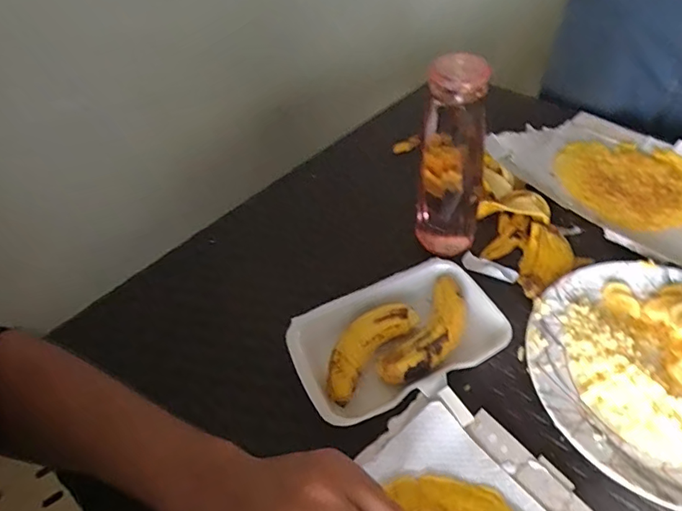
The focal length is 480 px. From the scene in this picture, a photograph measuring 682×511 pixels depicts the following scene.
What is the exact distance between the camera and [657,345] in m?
0.39

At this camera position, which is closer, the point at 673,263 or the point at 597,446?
the point at 597,446

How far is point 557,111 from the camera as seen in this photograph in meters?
0.70

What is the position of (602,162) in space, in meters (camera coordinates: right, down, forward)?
(0.322, -0.115, 0.569)

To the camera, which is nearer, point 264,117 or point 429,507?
point 429,507

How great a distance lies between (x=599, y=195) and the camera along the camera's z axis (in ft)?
1.75

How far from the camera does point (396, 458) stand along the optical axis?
0.36m

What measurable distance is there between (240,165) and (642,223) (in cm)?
85.9

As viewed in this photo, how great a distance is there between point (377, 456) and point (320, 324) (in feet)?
0.40

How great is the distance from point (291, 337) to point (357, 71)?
763mm

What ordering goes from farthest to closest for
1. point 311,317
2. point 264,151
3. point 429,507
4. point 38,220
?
point 264,151, point 38,220, point 311,317, point 429,507

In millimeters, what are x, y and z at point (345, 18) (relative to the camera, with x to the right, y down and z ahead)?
(10, -439, 897)

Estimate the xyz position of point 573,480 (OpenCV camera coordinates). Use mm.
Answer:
(168, 162, 335)

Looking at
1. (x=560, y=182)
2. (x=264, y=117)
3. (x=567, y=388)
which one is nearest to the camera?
(x=567, y=388)

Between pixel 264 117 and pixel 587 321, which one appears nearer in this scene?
pixel 587 321

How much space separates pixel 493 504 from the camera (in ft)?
1.08

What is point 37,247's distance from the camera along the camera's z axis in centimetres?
80.8

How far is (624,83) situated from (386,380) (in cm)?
56.1

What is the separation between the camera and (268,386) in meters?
0.68

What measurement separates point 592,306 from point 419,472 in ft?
0.69

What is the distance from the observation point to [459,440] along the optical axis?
0.36 meters

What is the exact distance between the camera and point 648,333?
40.0 centimetres

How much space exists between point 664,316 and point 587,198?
0.18 metres
